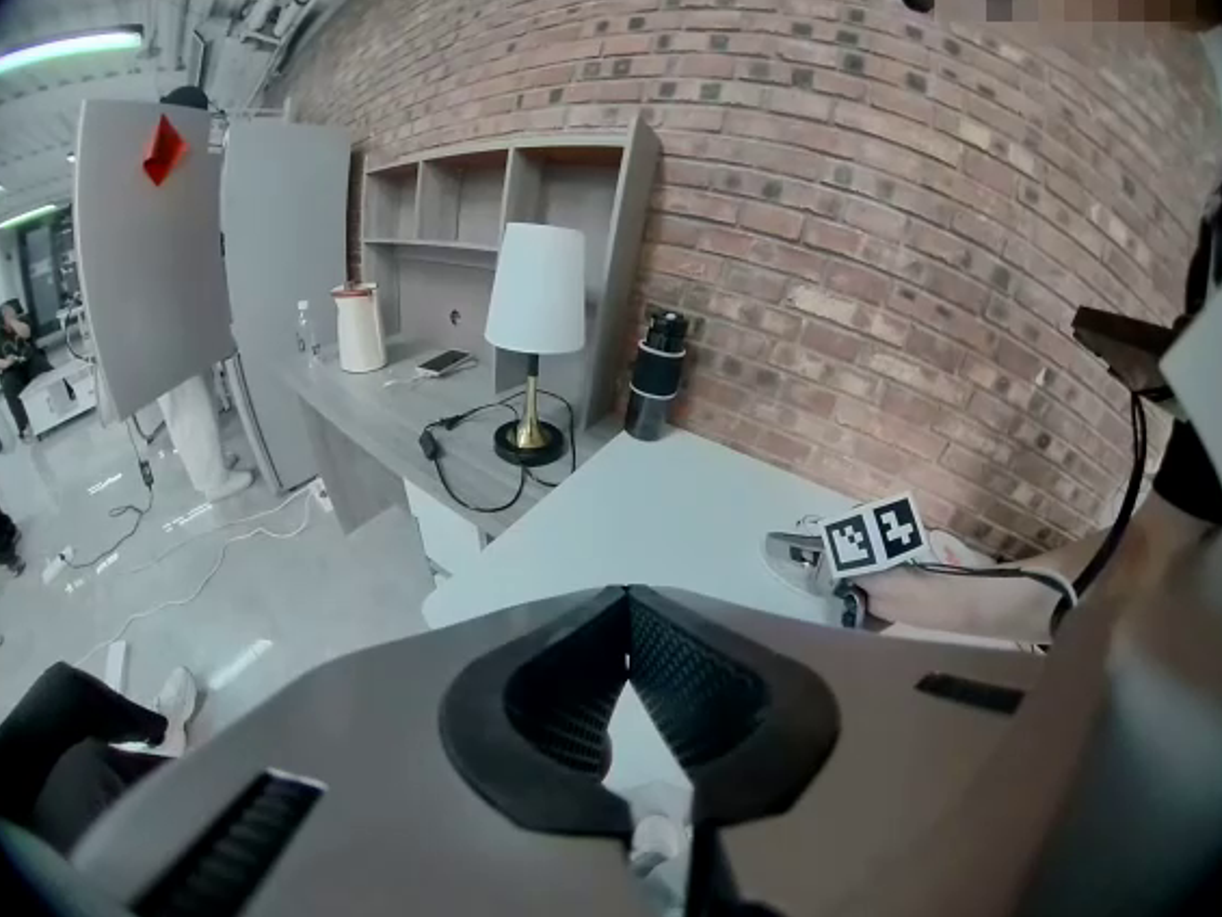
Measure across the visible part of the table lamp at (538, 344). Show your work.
Real size ~ 12.9 cm
Endpoints: (494, 344), (582, 344)
Apparent size = 582 - 494 = 88 px
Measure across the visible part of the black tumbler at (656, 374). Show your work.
Real size ~ 25.1 cm
Endpoints: (644, 440), (669, 312)
Apparent size = sqrt((669 - 644)**2 + (440 - 312)**2) = 130 px
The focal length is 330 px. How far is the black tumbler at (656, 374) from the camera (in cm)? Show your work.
Distance = focal length * real size / apparent size = 330 * 25.1 / 130 = 63.7 cm
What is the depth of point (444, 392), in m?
0.718
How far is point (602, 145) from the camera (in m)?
0.452
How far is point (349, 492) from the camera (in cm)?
103.3
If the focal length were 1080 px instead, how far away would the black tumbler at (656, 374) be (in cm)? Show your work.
Distance = focal length * real size / apparent size = 1080 * 25.1 / 130 = 208.5 cm
